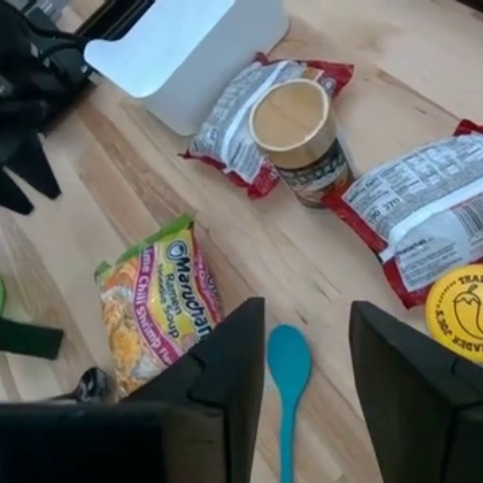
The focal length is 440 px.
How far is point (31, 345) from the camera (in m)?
0.414
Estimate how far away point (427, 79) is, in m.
0.396
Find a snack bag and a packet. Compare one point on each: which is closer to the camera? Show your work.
Snack bag: at (163, 313), depth ≈ 36.0 cm
Packet: at (458, 207), depth ≈ 29.2 cm
Compare the depths: 29.2 < 36.0
Answer: packet
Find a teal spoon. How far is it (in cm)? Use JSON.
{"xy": [290, 362], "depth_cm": 34.5}
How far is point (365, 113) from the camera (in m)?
0.408
